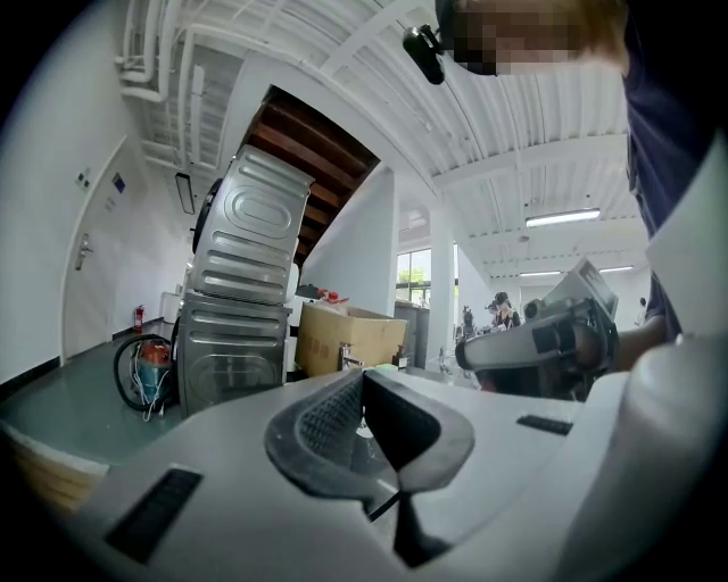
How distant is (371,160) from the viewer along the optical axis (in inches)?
62.96

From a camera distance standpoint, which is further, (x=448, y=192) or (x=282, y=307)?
(x=448, y=192)

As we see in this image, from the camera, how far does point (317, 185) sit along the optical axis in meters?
1.682

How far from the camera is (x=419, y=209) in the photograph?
2660 mm

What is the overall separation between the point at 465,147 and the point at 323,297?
204.5 centimetres

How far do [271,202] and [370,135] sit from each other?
3.598ft

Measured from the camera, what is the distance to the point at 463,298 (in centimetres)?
525.1

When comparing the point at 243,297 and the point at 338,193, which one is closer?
the point at 243,297

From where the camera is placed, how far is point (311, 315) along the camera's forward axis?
42.74 inches

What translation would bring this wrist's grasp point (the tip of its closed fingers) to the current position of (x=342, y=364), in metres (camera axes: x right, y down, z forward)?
(-0.106, 0.283, 0.626)

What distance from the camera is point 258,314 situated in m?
0.759

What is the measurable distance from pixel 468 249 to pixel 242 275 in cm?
387.3

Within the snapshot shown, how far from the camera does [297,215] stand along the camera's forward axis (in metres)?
0.908

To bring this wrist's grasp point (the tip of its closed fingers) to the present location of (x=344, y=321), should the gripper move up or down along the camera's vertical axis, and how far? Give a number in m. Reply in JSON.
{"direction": "down", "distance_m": 0.106}

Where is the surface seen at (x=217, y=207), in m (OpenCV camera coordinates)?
(-0.679, -0.383, 0.606)

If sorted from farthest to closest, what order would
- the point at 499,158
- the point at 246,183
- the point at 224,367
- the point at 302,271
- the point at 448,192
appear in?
the point at 302,271 > the point at 448,192 > the point at 499,158 > the point at 246,183 > the point at 224,367

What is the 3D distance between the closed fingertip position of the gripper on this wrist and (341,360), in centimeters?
69.4

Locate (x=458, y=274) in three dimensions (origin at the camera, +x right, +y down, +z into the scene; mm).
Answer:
(3163, -523, 5332)

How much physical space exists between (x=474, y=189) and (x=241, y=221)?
2.637 metres

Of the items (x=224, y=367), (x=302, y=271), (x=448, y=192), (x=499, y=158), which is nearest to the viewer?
(x=224, y=367)

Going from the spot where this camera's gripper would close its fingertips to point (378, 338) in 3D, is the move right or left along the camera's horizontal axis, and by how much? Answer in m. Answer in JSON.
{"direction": "right", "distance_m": 0.070}

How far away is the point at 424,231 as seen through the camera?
3.732 m

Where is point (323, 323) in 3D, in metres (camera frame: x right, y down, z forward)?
(-0.237, 0.193, 0.967)

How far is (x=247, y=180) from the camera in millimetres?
691

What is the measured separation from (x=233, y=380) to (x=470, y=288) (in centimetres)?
615.8

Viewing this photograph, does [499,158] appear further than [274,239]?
Yes

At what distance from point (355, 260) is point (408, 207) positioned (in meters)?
1.560
